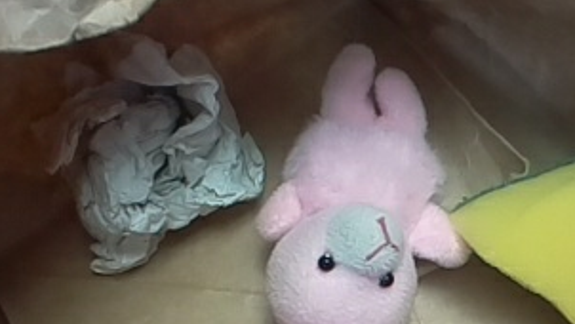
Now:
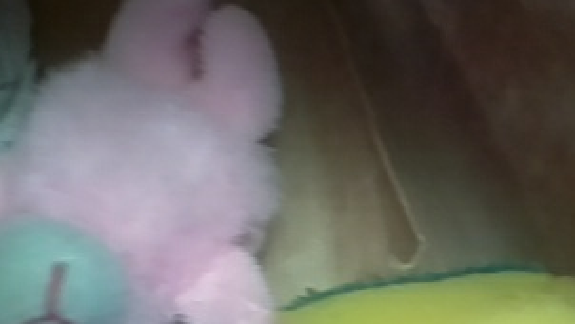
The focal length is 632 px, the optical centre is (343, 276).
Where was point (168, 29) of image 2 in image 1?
[352, 86]
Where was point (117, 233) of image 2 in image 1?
[374, 198]
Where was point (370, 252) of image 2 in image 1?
[489, 183]
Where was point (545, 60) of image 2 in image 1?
[559, 37]
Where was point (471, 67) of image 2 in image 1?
[511, 56]
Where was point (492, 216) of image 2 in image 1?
[553, 140]
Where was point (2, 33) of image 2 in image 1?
[228, 121]
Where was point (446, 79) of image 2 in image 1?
[497, 67]
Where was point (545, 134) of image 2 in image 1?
[570, 81]
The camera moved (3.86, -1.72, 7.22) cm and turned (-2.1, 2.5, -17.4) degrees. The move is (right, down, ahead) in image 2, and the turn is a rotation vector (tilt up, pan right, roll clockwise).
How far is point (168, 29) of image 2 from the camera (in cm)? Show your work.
Same point in image 1: (352, 86)
Lens distortion: small
Corrected for the turn = (352, 86) rotated by (2.1, -2.5, 17.4) degrees = (385, 69)
Disparity in x = 385 − 168 = 217 px
Pixels from centre = 385 − 343 = 42 px
Depth = (focal length × move right − pixels from centre × move ahead) ÷ disparity = (632 × 3.86 − 42 × 7.22) ÷ 217 = (2439.52 − 303.24) ÷ 217 = 2136.28 ÷ 217 = 9.8 cm
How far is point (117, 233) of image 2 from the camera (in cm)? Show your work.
Same point in image 1: (374, 198)
Lens distortion: small
Corrected for the turn = (374, 198) rotated by (2.1, -2.5, 17.4) degrees = (372, 184)
Disparity in x = 372 − 117 = 255 px
Pixels from centre = 372 − 343 = 29 px
Depth = (focal length × move right − pixels from centre × move ahead) ÷ disparity = (632 × 3.86 − 29 × 7.22) ÷ 255 = (2439.52 − 209.38) ÷ 255 = 2230.14 ÷ 255 = 8.7 cm
